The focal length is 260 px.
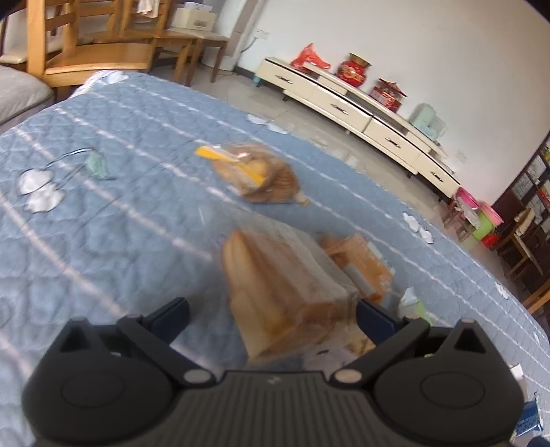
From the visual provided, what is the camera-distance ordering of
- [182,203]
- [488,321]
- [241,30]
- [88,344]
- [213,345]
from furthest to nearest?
[241,30] > [488,321] > [182,203] > [213,345] > [88,344]

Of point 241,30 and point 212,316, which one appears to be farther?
point 241,30

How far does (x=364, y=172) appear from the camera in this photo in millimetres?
1716

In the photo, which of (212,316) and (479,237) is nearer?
(212,316)

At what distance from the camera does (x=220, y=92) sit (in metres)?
1.640

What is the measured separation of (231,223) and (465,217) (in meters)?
2.160

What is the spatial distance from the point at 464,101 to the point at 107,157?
2654 mm

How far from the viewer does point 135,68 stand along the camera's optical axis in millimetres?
491

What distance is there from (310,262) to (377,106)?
2.191 metres

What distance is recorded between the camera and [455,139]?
1847 millimetres

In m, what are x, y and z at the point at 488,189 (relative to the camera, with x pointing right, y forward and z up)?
(2.261, 1.956, 0.549)

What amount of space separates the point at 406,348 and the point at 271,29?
2.610 m

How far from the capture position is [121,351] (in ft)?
0.251

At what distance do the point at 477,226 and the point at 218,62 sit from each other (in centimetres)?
238.0

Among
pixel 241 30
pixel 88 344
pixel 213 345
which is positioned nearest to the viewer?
pixel 88 344

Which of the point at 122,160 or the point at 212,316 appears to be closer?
the point at 212,316

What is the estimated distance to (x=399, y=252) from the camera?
0.255 meters

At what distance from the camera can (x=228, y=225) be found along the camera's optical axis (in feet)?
0.596

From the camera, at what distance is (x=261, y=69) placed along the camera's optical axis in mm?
1920

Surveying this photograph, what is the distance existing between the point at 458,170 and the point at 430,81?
3.012ft

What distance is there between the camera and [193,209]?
0.582 feet

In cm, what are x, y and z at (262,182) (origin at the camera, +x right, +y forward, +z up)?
(-0.8, 16.7, 3.9)

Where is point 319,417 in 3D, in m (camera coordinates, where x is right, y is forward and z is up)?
(0.010, 0.045, -0.038)
